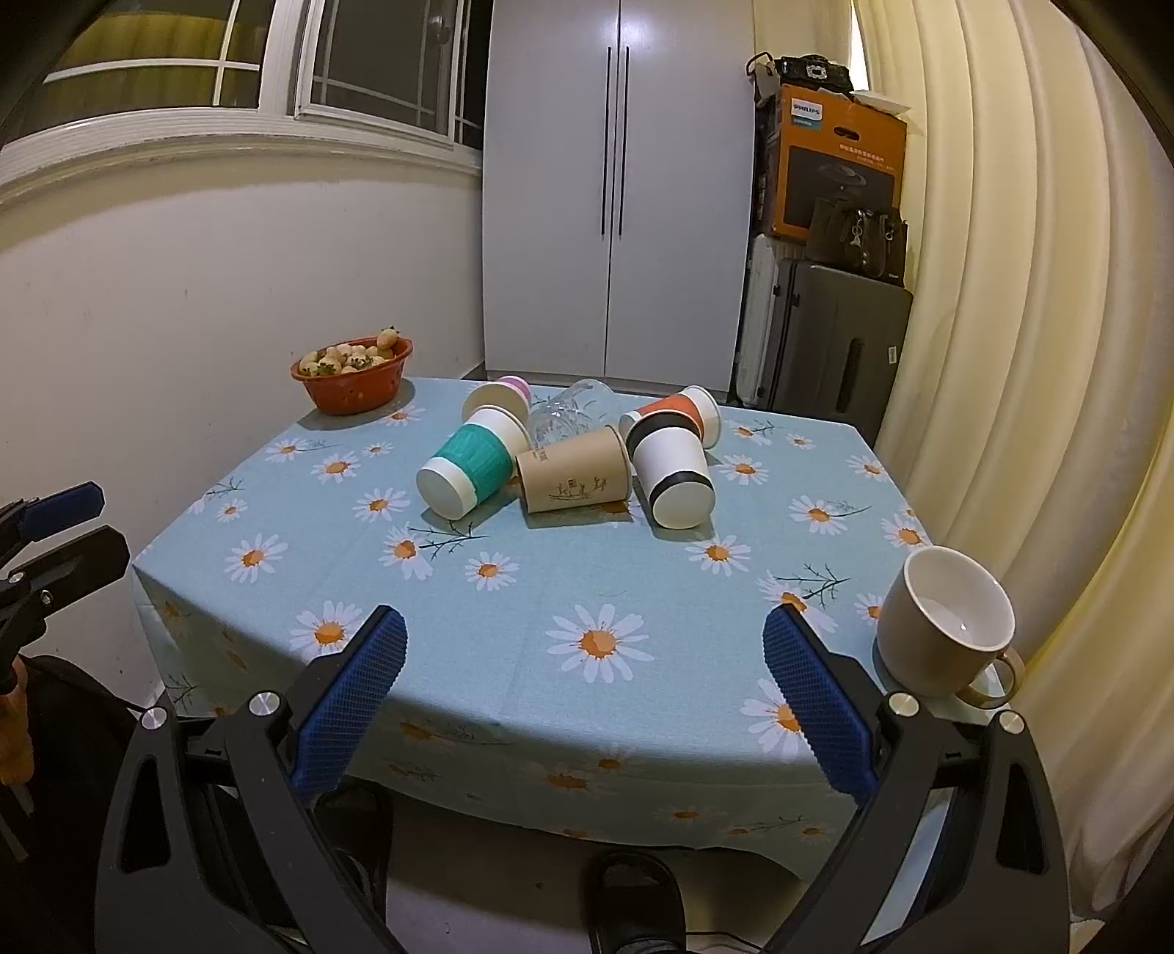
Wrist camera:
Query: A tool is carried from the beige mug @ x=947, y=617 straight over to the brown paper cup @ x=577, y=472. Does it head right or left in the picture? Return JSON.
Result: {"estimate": "left"}
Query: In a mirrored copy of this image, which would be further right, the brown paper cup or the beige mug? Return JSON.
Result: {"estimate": "the brown paper cup"}
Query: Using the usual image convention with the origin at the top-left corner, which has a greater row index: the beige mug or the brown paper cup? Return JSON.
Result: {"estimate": "the beige mug"}
